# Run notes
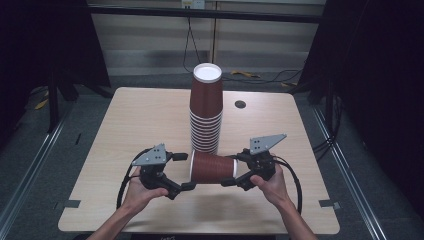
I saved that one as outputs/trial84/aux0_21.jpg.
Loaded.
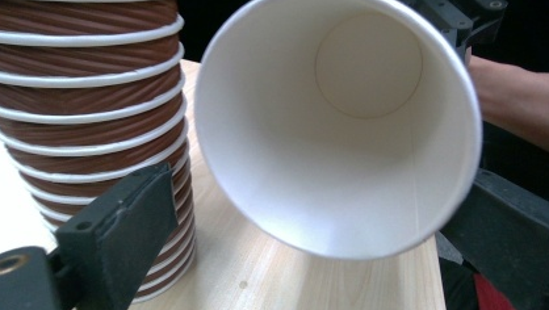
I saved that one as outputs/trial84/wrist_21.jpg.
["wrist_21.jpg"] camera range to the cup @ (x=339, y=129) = 156 mm.
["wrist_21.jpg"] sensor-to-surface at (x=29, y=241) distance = 223 mm.
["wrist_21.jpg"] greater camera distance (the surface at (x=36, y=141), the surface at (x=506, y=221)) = The surface at (x=36, y=141).
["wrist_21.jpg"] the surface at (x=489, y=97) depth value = 259 mm.
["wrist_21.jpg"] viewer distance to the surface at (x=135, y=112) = 123 mm.
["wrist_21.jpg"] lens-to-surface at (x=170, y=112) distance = 143 mm.
